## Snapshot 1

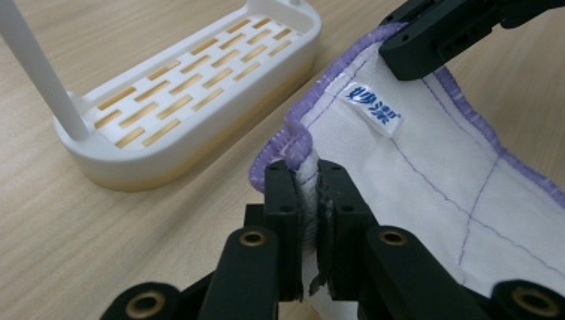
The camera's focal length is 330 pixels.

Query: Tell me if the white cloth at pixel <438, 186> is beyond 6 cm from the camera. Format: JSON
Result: {"value": true}
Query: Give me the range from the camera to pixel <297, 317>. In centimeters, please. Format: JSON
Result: {"value_cm": 11.8}
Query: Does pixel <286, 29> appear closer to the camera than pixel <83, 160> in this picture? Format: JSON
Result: {"value": false}
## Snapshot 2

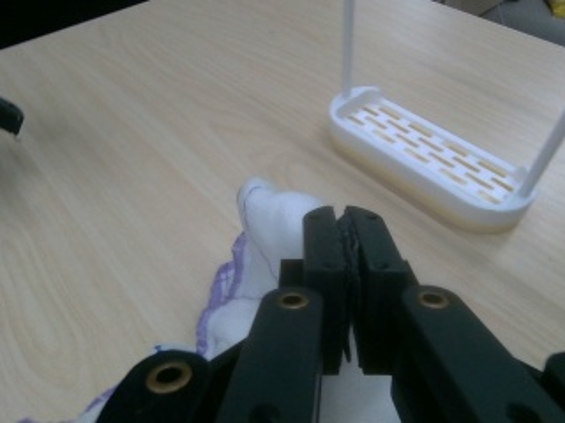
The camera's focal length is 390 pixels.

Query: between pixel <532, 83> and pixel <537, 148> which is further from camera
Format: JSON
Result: {"value": "pixel <532, 83>"}
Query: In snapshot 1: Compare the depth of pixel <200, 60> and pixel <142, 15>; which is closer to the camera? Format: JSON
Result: {"value": "pixel <200, 60>"}
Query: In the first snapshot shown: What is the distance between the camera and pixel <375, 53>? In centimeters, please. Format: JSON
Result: {"value_cm": 13.3}
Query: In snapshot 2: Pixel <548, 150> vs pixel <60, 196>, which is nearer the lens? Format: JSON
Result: {"value": "pixel <548, 150>"}
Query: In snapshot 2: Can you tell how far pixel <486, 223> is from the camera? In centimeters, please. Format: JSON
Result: {"value_cm": 24.0}
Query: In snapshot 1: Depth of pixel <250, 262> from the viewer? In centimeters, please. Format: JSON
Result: {"value_cm": 6.1}
